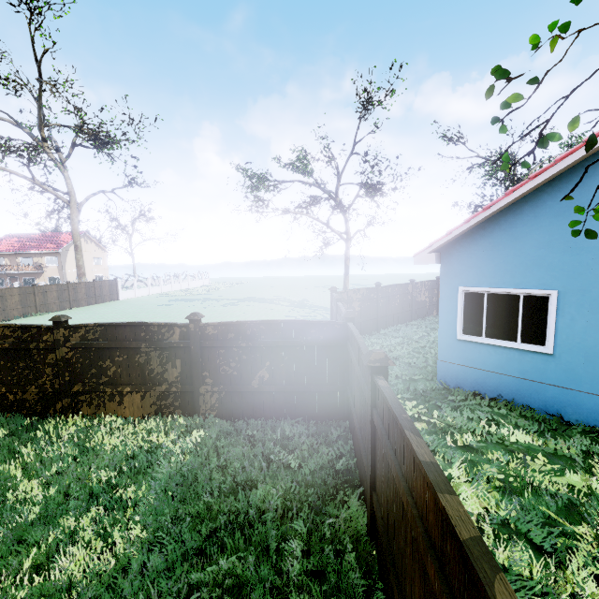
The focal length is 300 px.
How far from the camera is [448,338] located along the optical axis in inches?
325

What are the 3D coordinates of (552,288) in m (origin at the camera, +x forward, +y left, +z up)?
(6.49, -5.49, 0.23)

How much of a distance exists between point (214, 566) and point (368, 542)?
182 centimetres

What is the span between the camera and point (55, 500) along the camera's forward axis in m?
4.57

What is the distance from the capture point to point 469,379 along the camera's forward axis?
26.1 feet

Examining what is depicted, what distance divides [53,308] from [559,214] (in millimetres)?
33137

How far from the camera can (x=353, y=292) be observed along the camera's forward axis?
13625 millimetres

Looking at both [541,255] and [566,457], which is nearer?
[566,457]

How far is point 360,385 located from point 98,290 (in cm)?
3448

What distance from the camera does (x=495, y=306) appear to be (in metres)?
7.36

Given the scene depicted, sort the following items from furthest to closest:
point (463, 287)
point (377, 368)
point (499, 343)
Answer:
point (463, 287) > point (499, 343) > point (377, 368)

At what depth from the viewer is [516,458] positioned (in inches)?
215

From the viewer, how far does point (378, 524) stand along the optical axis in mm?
3168

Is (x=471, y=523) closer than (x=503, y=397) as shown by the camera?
Yes

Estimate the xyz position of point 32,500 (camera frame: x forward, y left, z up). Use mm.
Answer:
(4559, 4067, -3056)

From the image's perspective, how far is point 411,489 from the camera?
2102mm

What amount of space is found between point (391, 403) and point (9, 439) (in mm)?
8010

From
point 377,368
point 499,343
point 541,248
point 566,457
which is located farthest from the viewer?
point 499,343

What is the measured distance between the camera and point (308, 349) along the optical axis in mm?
6520

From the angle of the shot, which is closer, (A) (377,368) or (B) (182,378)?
(A) (377,368)

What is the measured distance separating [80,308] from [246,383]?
28616mm

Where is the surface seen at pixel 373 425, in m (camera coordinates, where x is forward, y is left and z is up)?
(3.41, -0.85, -1.43)

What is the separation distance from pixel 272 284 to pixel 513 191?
51094 millimetres
